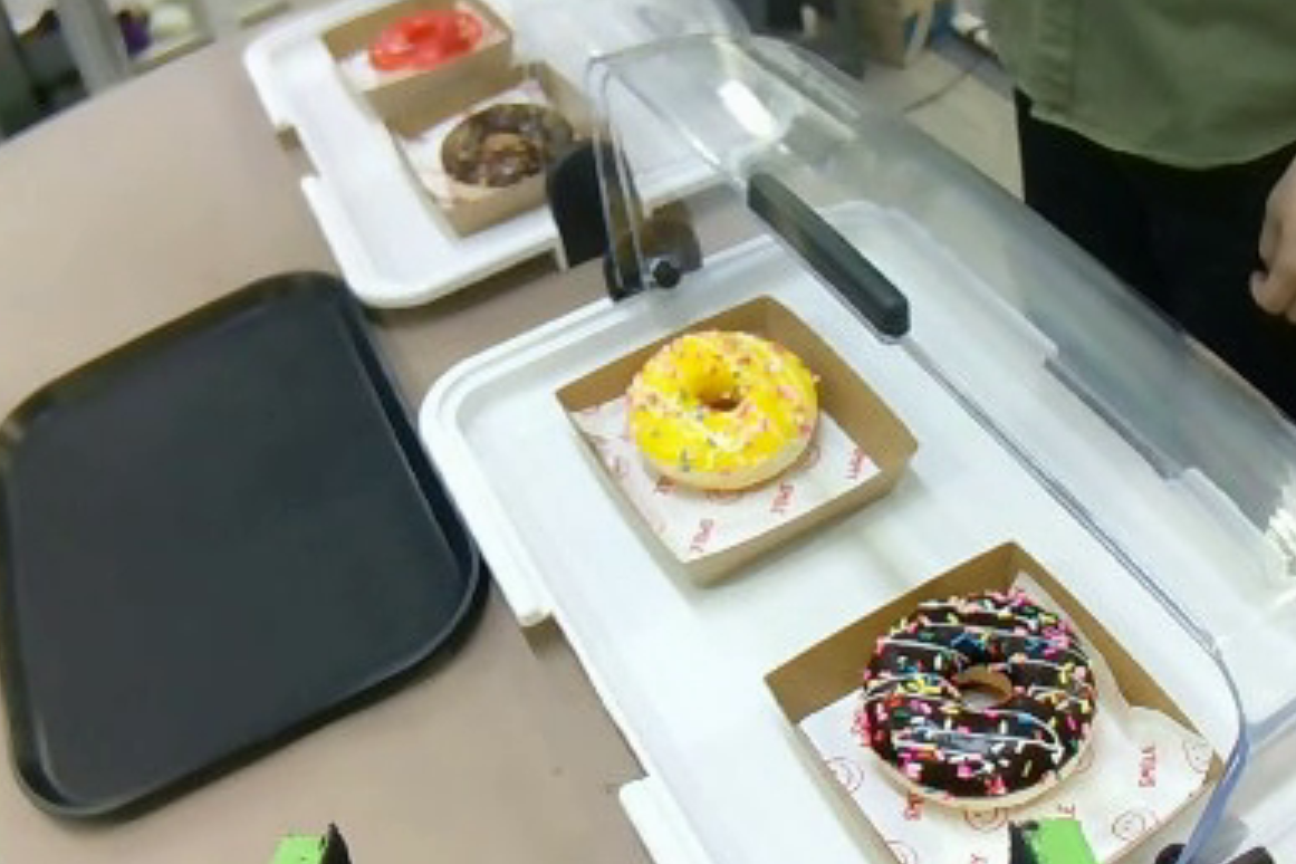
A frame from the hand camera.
<question>Quick one: depth of the black tray in inches?</question>
<answer>The photo places the black tray at a depth of 23.7 inches.</answer>
<question>I'd like to know the width of the yellow donut. Measure in inches.</question>
<answer>The width across the yellow donut works out to 3.6 inches.</answer>
<question>need distance the black tray at (232, 554) to the yellow donut at (725, 403)
Measure in inches.</question>
<answer>A string stretched from the black tray at (232, 554) to the yellow donut at (725, 403) would measure 10.8 inches.</answer>
<question>Say the depth of the yellow donut. Measure in inches.</question>
<answer>The range from the camera to the yellow donut is 23.8 inches.</answer>
